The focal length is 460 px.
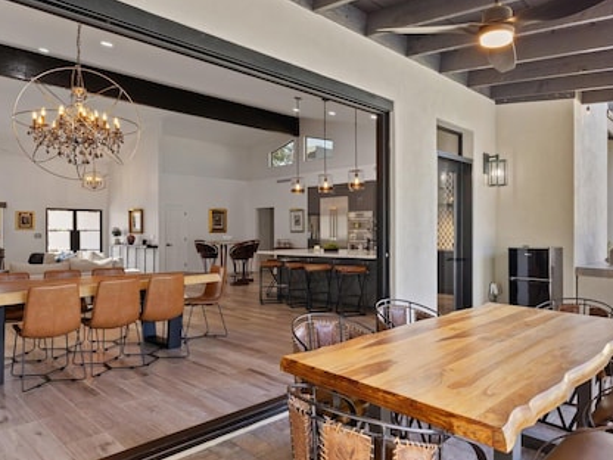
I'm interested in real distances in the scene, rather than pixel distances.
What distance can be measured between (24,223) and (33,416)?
461 inches

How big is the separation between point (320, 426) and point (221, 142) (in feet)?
42.2

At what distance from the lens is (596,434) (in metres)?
1.76

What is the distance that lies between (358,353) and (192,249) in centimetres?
1185

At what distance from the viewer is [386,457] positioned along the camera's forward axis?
1.49 metres

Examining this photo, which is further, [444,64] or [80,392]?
[444,64]

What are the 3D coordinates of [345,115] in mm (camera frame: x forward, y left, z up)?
(10402, -908, 2626)

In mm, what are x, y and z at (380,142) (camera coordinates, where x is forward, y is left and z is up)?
(4207, -696, 817)

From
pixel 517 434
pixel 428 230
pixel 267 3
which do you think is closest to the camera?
pixel 517 434

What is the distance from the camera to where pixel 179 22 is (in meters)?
2.62

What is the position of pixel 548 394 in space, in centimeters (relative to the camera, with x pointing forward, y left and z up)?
(145, -78, -53)

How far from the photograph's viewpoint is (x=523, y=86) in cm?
548

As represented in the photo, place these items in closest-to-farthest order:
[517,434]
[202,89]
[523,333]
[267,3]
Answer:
1. [517,434]
2. [523,333]
3. [267,3]
4. [202,89]

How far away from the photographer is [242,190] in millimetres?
14597

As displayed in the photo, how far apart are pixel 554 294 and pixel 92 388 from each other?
4.88m

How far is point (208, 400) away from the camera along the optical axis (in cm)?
345

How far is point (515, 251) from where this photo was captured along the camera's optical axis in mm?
5335

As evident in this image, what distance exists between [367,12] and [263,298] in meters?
5.88

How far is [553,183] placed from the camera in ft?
17.9

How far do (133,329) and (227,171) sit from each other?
856cm

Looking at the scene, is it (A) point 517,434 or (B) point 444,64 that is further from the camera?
(B) point 444,64

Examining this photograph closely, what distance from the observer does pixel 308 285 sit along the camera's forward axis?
25.2 feet

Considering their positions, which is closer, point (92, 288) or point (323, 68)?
point (323, 68)
